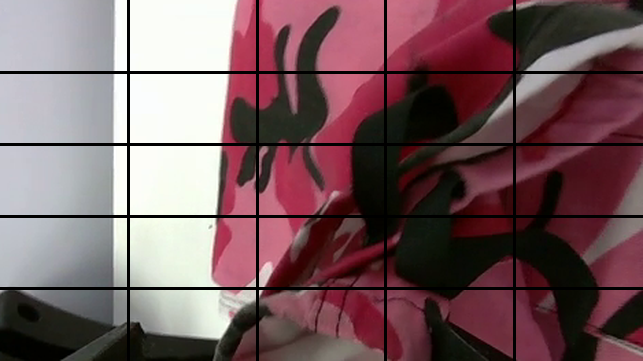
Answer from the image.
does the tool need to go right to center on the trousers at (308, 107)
Yep

